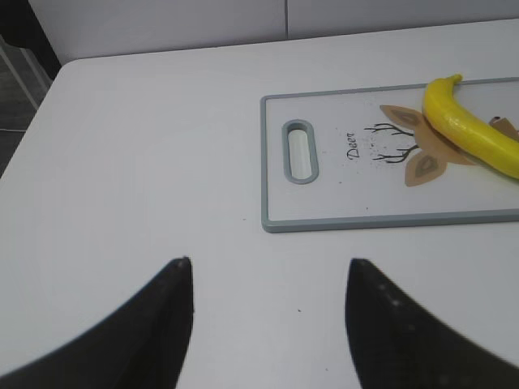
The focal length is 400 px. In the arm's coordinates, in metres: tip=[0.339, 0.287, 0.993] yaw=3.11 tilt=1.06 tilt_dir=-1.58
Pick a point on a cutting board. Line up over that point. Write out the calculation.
Cutting board: at (353, 158)
Going straight down, the gripper lands: below the image
Error right in the image ≈ 0.097 m
Error up in the image ≈ 0.275 m
Image right, in the arm's axes = (cos(yaw), sin(yaw)) = (cos(3.11), sin(3.11)) = (-1.000, 0.032)
Image up, in the arm's axes = (-sin(yaw), cos(yaw)) = (-0.032, -1.000)
Move = error right × image right + error up × image up = 0.097 × (-1.000, 0.032) + 0.275 × (-0.032, -1.000) = (-0.106, -0.272) m
Target = tip + move = (0.339, 0.287) + (-0.106, -0.272) = (0.233, 0.015) m
Length of the move = √((-0.106)² + (-0.272)²) = 0.292 m
Lined up before moving (within 0.02 m)? 0.292 ≥ 0.02, so no
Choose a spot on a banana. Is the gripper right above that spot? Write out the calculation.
Banana: at (469, 133)
Going straight down, the gripper lands: below the image
Error right in the image ≈ 0.216 m
Error up in the image ≈ 0.275 m
Image right, in the arm's axes = (cos(yaw), sin(yaw)) = (cos(3.11), sin(3.11)) = (-1.000, 0.032)
Image up, in the arm's axes = (-sin(yaw), cos(yaw)) = (-0.032, -1.000)
Move = error right × image right + error up × image up = 0.216 × (-1.000, 0.032) + 0.275 × (-0.032, -1.000) = (-0.225, -0.268) m
Target = tip + move = (0.339, 0.287) + (-0.225, -0.268) = (0.114, 0.019) m
Length of the move = √((-0.225)² + (-0.268)²) = 0.350 m
Lined up (within 0.02 m)? 0.350 ≥ 0.02, so no
